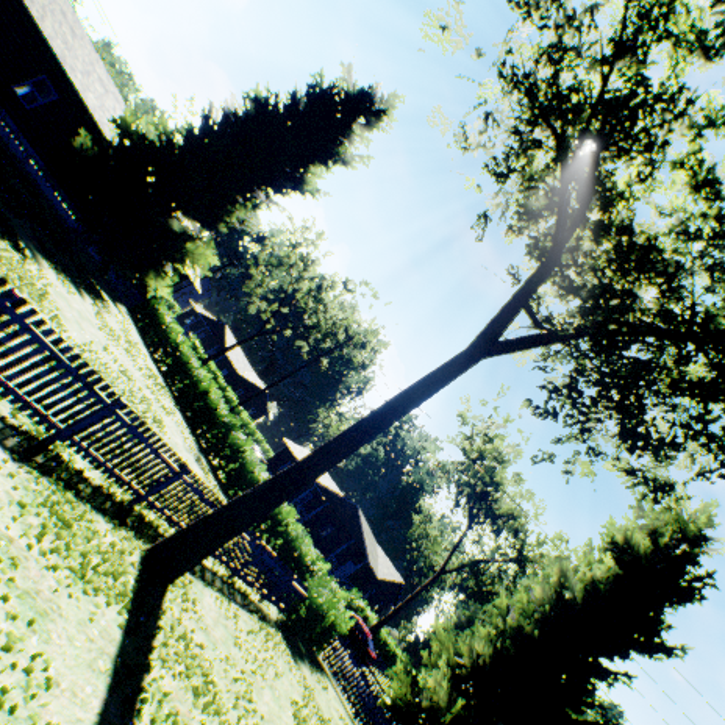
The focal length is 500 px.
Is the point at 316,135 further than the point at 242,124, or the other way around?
the point at 316,135

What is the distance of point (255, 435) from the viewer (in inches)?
2913

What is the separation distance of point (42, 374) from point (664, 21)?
11.5m

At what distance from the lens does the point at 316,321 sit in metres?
63.8

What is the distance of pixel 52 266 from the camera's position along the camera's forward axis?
64.0 ft

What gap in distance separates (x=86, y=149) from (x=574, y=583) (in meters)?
29.4

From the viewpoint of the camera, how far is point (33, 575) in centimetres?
618

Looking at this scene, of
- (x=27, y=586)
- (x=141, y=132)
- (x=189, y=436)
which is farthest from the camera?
(x=141, y=132)

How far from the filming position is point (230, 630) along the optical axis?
11.7m

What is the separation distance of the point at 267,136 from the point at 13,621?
91.8 feet

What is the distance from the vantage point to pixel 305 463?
34.2 feet

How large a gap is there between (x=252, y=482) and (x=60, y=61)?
21.6m

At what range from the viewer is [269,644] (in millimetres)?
14085

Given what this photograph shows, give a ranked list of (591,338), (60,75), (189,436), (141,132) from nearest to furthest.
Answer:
(591,338), (189,436), (60,75), (141,132)

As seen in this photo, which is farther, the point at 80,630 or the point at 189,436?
the point at 189,436

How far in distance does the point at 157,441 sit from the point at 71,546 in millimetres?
3088

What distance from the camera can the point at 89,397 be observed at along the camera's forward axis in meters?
8.96

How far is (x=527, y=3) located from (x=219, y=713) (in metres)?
15.5

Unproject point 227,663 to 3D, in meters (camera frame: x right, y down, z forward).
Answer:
(-2.71, 6.13, 10.05)

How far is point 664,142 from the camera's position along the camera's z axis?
38.9ft

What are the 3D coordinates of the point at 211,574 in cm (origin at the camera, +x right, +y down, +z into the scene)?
(-391, 561, 1323)

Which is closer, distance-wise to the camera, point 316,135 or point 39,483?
point 39,483

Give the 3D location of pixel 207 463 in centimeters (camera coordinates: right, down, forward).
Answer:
(-742, 498, 2481)
